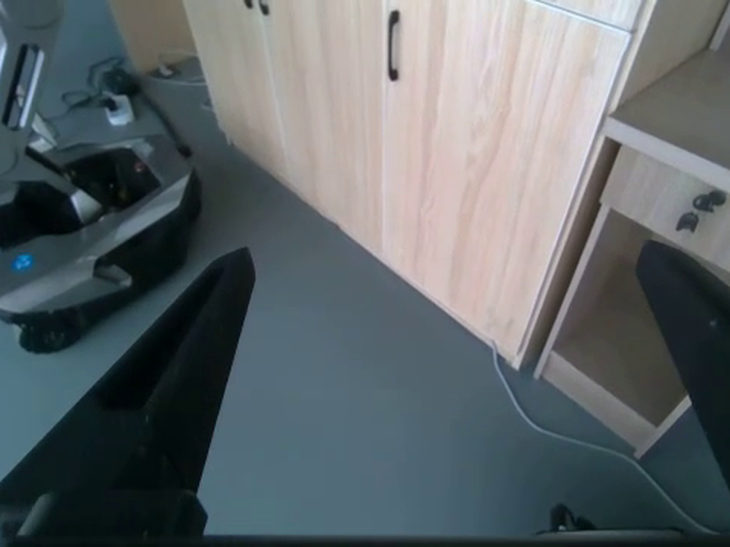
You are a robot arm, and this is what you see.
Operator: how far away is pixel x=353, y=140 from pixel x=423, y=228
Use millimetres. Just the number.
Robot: 251
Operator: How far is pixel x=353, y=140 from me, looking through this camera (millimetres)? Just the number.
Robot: 1129
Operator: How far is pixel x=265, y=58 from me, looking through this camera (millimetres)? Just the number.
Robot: 1226
